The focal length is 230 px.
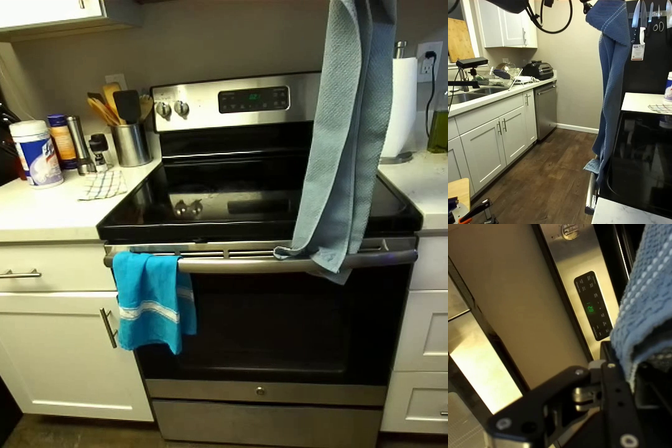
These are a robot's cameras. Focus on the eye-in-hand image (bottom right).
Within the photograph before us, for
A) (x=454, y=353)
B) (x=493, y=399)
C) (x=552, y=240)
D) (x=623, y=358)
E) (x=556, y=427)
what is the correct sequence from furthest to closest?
(x=552, y=240), (x=493, y=399), (x=454, y=353), (x=623, y=358), (x=556, y=427)

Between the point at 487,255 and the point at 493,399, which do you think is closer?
the point at 493,399

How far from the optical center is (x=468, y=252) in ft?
2.239

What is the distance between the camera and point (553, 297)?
80.3 cm

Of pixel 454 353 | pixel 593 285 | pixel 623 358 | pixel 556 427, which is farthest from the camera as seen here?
pixel 593 285

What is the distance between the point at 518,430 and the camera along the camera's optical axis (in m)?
0.085

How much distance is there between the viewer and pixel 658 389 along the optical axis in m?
0.096

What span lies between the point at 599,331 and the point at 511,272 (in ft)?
1.172

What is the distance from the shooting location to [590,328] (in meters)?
0.804

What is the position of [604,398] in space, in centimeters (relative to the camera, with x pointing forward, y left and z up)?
(9.4, -1.9, -2.6)

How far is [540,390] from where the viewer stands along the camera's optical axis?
0.106 metres

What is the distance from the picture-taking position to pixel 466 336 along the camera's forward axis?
0.363 m

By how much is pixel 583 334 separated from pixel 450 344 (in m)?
0.514

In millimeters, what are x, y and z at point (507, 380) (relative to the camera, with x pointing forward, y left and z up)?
(406, 91, -78)

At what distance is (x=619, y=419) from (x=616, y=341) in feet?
0.243

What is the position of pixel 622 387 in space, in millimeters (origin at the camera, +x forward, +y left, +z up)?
(99, -27, -23)

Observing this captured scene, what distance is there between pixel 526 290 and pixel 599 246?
27.4 centimetres

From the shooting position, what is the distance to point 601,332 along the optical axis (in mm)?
819

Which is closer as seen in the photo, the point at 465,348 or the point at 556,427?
the point at 556,427

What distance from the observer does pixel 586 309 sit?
0.778 meters

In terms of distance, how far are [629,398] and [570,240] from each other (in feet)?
2.235

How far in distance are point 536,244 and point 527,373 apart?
446mm

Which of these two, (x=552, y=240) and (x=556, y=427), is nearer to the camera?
(x=556, y=427)
